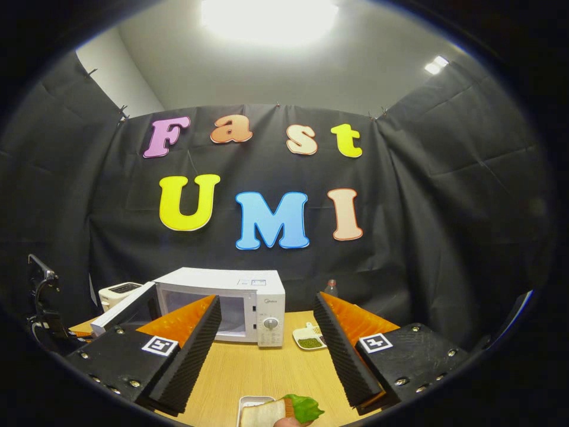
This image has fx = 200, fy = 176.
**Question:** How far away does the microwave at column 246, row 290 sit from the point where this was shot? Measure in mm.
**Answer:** 482

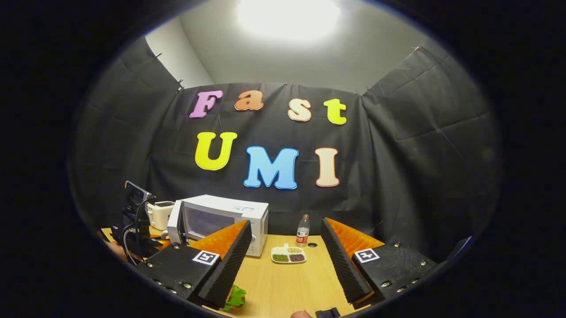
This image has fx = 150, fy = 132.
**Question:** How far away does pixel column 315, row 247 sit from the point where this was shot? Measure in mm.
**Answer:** 608

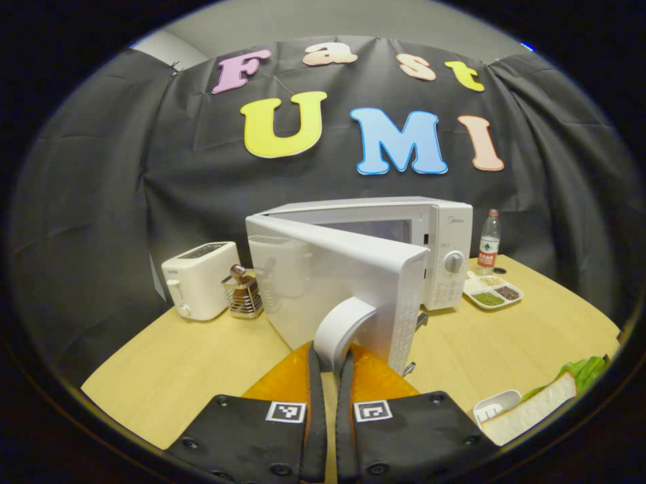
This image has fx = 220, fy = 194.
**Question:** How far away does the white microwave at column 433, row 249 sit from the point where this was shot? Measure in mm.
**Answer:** 378

